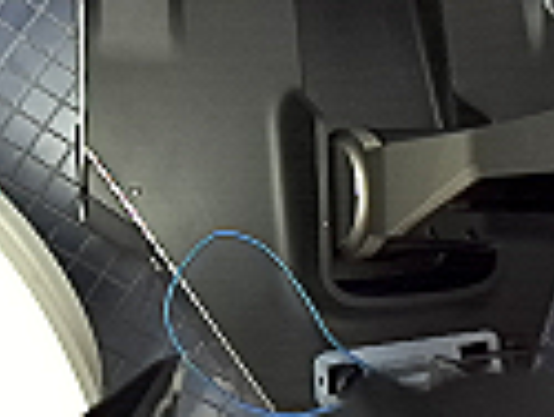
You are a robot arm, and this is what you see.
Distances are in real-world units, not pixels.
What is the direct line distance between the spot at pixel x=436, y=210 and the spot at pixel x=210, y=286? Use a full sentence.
The straight-line distance between the spot at pixel x=436, y=210 and the spot at pixel x=210, y=286 is 0.21 meters.
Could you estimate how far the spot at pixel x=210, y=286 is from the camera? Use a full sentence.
The distance from the camera to the spot at pixel x=210, y=286 is 0.37 meters.
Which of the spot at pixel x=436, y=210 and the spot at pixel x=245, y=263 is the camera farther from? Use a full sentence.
Of the spot at pixel x=436, y=210 and the spot at pixel x=245, y=263, the one with the larger depth is the spot at pixel x=245, y=263.
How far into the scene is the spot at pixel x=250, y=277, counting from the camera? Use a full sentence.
The spot at pixel x=250, y=277 has a depth from the camera of 0.39 meters.
